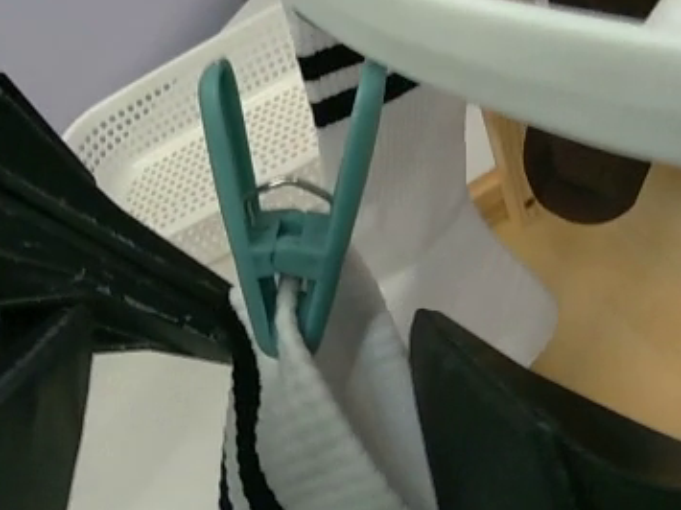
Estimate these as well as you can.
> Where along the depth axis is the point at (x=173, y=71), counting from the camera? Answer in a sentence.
The distance from the camera to the point at (x=173, y=71) is 80.1 cm.
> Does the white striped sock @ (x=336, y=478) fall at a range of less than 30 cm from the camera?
yes
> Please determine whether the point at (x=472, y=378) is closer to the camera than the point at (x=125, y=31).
yes
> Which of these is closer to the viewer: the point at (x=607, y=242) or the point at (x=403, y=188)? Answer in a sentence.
Comparing how far the point at (x=607, y=242) and the point at (x=403, y=188) are from the camera, the nearer is the point at (x=403, y=188).
